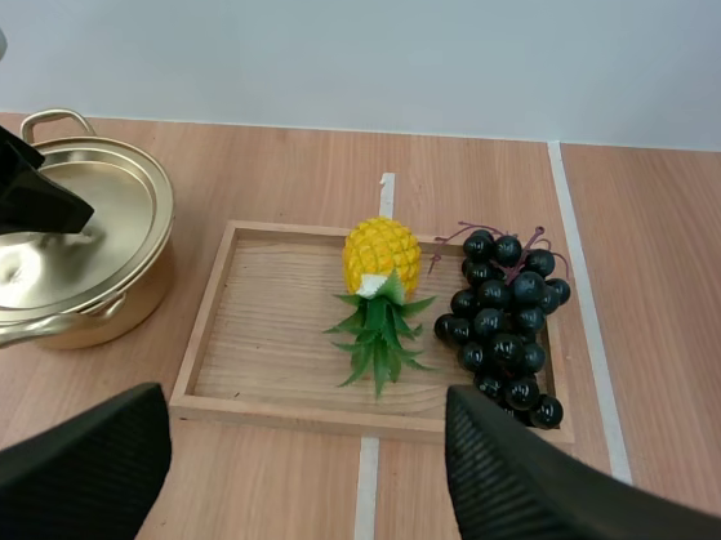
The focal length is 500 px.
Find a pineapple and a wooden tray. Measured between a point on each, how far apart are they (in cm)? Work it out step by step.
Pineapple: at (381, 253), depth ≈ 34.3 cm
Wooden tray: at (261, 364), depth ≈ 35.9 cm
Difference across the image ≈ 11.7 cm
Depth difference = 35.9 - 34.3 = 1.6 cm
Straight-line distance = √(difference across the image² + depth difference²) = √(11.7² + 1.6²) = 11.8 cm
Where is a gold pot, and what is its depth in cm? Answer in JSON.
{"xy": [63, 291], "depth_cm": 32.0}
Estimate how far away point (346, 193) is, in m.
0.465
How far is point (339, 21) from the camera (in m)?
0.420
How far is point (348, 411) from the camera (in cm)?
34.0
